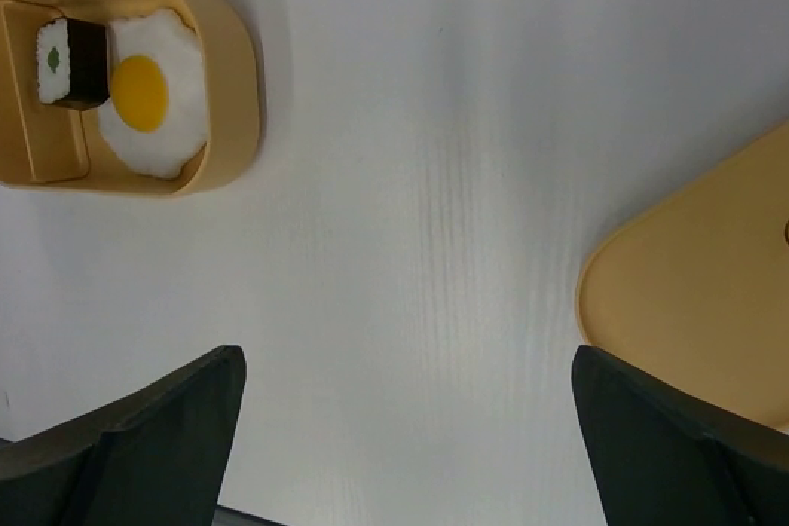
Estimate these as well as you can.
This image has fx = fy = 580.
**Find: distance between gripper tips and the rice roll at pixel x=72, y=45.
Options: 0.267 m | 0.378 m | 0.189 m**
0.267 m

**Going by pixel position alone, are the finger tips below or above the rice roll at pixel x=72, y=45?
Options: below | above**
below

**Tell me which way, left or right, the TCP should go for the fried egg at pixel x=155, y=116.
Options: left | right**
left

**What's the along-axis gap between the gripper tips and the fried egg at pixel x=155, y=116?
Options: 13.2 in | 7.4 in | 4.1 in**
7.4 in

